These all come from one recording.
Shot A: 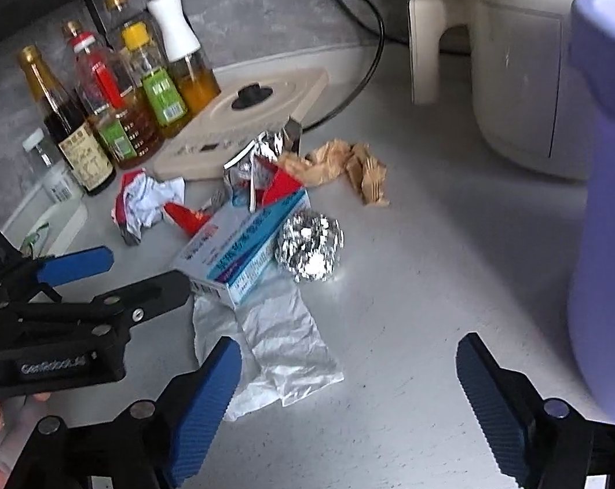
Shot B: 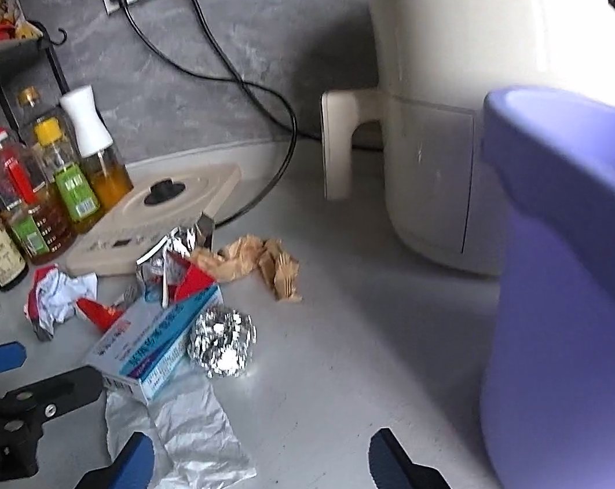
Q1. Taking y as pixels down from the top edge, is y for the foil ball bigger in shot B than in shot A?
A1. Yes.

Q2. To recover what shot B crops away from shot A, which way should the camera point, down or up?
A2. Down.

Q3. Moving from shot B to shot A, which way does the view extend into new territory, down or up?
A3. Down.

